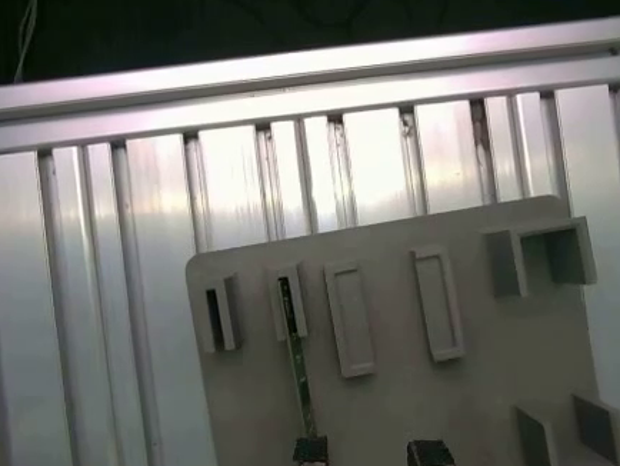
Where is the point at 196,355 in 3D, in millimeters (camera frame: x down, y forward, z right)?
(66, 306, -61)

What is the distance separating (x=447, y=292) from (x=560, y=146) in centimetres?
10.8

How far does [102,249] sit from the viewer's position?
31.1cm

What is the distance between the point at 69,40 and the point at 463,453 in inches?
43.79

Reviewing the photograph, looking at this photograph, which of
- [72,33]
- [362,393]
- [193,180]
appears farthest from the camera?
[72,33]

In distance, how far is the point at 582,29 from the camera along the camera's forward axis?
312mm

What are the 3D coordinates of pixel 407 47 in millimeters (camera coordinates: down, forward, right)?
(-102, 313, 54)

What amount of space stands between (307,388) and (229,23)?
97.2 cm

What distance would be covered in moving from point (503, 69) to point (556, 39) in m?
0.034

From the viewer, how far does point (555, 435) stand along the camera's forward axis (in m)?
0.292

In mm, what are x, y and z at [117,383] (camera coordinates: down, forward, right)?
(81, 307, -103)

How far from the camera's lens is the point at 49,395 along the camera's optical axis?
0.306m

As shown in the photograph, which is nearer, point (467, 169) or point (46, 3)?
point (467, 169)

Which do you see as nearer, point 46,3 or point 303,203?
point 303,203

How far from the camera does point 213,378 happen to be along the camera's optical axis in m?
0.299

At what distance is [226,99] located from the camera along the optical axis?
31.6 centimetres

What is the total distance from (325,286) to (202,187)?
0.286 ft

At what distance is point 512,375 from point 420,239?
8.7cm

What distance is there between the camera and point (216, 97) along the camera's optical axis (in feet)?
1.044

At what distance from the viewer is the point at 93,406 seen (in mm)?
306

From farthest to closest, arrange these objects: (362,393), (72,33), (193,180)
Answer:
(72,33) → (193,180) → (362,393)

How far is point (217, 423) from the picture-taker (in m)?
0.298

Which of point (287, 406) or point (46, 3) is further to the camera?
point (46, 3)
